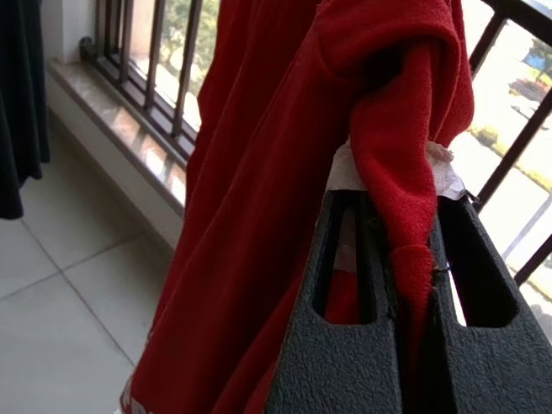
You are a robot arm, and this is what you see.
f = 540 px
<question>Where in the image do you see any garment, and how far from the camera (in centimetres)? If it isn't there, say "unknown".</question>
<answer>x=309, y=100, 13 centimetres</answer>
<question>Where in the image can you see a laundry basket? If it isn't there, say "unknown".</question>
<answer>unknown</answer>
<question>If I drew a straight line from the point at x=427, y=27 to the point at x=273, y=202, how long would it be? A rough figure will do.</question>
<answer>6 centimetres.</answer>
